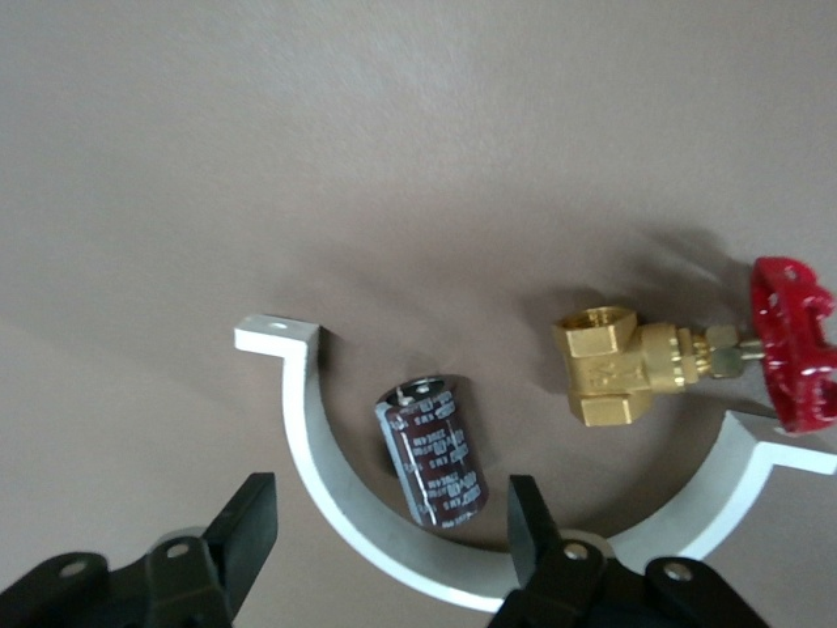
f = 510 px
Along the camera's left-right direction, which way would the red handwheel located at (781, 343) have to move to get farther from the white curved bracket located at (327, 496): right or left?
Right.
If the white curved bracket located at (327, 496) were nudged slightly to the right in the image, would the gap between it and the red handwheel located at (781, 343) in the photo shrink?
Yes.
